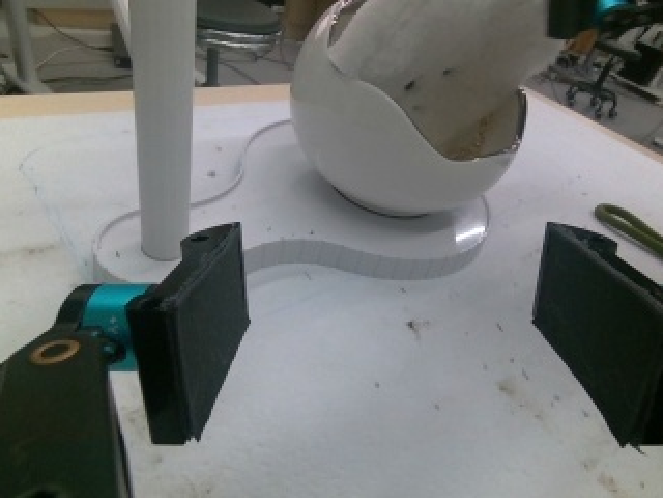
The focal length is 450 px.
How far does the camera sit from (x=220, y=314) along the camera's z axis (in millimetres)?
91

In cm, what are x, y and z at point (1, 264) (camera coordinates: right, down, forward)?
(-14.1, 0.7, 19.7)

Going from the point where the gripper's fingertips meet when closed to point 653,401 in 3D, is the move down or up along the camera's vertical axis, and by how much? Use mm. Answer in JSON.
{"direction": "down", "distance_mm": 18}

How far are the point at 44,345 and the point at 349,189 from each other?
193mm

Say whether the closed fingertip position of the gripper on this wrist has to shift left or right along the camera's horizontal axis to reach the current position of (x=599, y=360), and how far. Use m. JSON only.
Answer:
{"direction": "right", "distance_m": 0.037}

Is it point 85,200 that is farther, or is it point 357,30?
point 85,200

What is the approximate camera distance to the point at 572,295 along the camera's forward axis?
9.3 centimetres

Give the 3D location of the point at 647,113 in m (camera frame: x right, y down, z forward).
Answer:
(2.556, -1.098, 3.490)

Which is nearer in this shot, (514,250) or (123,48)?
(514,250)

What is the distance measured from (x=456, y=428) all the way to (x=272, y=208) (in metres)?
0.15

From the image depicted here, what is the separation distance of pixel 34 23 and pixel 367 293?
250.8cm

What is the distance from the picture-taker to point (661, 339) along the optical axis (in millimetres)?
69

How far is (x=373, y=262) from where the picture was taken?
24.2 centimetres

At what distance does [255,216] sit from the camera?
243mm

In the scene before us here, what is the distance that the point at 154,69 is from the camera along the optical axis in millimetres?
156

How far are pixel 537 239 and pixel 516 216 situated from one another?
0.089ft

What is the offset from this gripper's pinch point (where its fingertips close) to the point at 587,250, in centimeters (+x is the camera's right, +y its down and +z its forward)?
(3.7, -0.7, -2.4)

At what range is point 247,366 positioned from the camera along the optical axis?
184 mm

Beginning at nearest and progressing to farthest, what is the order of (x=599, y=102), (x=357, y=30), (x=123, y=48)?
1. (x=357, y=30)
2. (x=123, y=48)
3. (x=599, y=102)

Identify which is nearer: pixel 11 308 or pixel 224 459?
pixel 224 459

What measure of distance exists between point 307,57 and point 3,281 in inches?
6.75

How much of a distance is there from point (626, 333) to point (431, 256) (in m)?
0.17

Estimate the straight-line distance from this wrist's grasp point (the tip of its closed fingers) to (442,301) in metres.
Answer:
0.14

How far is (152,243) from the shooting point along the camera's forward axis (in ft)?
0.66

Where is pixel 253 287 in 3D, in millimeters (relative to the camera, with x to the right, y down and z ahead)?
(-37, 18, 219)

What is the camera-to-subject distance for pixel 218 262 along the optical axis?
89 millimetres

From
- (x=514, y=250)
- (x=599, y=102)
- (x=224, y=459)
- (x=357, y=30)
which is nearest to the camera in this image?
(x=224, y=459)
